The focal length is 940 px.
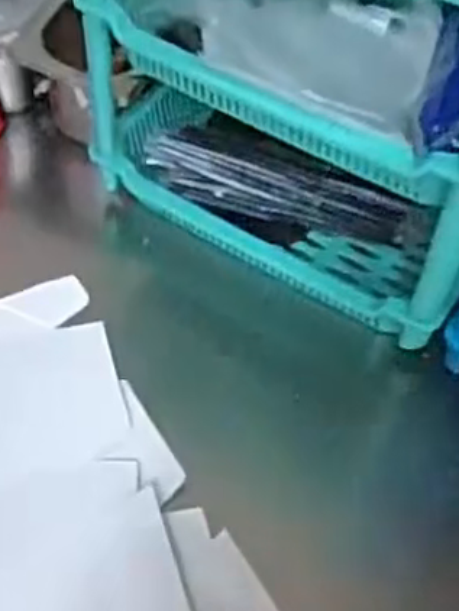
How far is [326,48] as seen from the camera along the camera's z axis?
67.1 centimetres

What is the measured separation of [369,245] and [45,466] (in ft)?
1.034

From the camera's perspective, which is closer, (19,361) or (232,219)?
(19,361)

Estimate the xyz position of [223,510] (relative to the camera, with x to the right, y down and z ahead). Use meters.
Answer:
(-0.005, 0.208, 0.938)

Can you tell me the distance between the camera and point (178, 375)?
0.925 meters

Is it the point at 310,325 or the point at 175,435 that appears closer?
the point at 310,325

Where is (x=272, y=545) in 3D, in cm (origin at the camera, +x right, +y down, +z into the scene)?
(4.4, 23.6, 91.3)

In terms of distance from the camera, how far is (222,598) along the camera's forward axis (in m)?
0.571

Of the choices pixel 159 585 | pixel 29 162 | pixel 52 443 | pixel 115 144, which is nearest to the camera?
pixel 159 585

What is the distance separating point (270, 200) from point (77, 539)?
0.316 m

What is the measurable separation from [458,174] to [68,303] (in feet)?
0.959

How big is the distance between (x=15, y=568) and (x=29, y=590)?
0.019 metres

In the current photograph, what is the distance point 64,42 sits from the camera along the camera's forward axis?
0.768 meters

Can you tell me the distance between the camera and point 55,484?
2.050 feet

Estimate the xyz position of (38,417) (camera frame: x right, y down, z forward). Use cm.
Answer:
(-13.6, 7.9, 65.3)

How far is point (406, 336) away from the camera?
69.2 centimetres

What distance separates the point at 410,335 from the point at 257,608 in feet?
0.768

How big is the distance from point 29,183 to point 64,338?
0.834ft

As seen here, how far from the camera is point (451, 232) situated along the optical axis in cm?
59.9

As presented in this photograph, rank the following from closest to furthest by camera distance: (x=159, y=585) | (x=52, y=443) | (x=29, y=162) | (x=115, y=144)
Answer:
(x=159, y=585)
(x=52, y=443)
(x=115, y=144)
(x=29, y=162)

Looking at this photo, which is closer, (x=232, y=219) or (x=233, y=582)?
(x=233, y=582)

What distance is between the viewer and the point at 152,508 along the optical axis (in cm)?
61.4

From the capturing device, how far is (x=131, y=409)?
0.659 m
